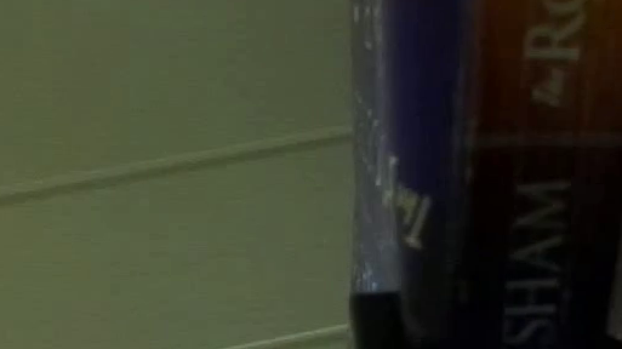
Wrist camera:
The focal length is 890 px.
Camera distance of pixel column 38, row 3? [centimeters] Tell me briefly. 37.1 centimetres or so.
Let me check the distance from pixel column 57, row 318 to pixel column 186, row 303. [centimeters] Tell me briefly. It comes to 5.6 centimetres.
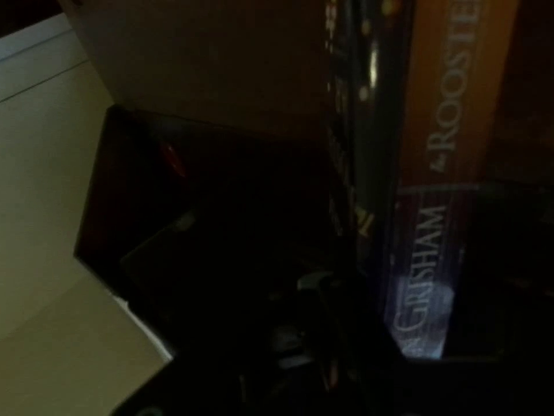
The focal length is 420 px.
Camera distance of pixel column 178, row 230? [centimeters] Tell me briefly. 70.4 centimetres or so.
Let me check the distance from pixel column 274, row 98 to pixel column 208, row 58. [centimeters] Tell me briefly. It comes to 11.7 centimetres.
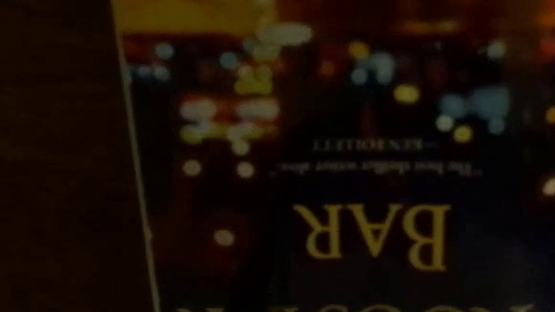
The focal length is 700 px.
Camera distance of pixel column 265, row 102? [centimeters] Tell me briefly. 14.7 centimetres or so.
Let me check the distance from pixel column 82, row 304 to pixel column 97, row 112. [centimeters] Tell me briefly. It comes to 5.6 centimetres.
